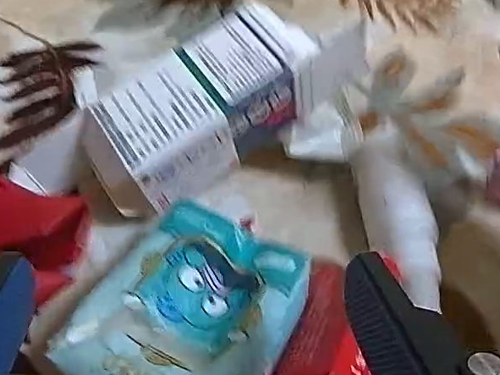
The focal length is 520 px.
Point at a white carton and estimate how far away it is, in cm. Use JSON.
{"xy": [215, 99], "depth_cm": 18.1}
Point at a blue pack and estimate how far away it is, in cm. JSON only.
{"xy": [177, 344], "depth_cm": 13.5}
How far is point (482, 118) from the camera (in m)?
0.294
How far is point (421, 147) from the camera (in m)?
0.266
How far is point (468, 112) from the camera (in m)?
0.297
